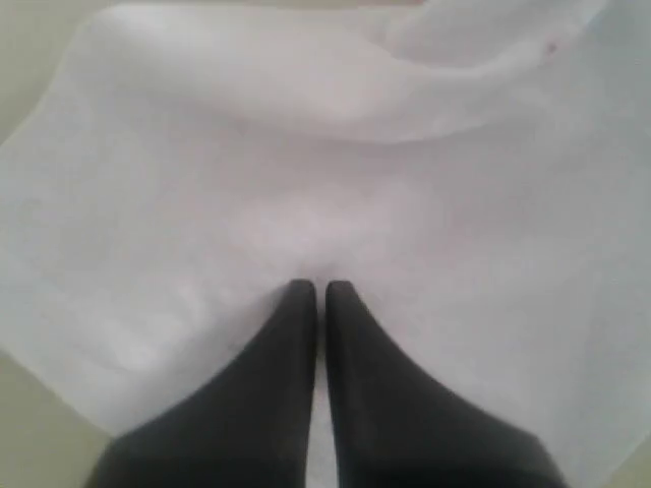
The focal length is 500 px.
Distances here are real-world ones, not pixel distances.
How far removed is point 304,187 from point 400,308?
4.1 centimetres

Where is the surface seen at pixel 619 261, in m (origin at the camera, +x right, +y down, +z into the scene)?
(0.083, 0.011, 0.141)

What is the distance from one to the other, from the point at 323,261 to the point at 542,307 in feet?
0.20

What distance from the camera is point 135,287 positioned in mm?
126

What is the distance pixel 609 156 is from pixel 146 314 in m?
0.13

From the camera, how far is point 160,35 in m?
0.12

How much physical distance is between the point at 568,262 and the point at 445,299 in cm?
3.7

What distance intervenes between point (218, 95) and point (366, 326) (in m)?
0.07

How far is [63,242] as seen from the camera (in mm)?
123

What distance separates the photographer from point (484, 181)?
0.14 meters

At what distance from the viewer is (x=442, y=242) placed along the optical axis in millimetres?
135

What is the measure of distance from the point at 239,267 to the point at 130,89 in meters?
0.05

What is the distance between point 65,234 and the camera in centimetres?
12.3

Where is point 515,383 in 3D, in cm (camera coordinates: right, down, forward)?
(5.2, 4.4, 13.7)

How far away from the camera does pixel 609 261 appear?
0.14 m

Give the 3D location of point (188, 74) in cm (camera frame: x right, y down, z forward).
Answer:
(-3.4, -3.7, 12.6)

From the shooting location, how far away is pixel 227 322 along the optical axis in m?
0.13

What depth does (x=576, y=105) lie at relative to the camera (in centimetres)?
14.0
